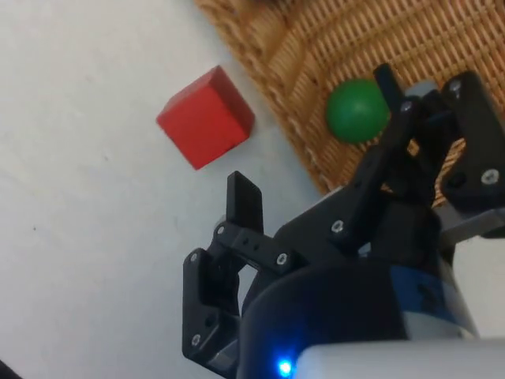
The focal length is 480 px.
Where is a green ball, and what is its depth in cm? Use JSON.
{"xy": [357, 106], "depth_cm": 33.2}
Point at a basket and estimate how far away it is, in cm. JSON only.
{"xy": [298, 47], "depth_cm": 33.6}
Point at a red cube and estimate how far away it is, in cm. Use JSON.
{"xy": [207, 118], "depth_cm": 33.4}
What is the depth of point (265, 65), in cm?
30.6
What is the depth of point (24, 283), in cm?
50.0
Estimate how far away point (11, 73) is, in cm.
38.4
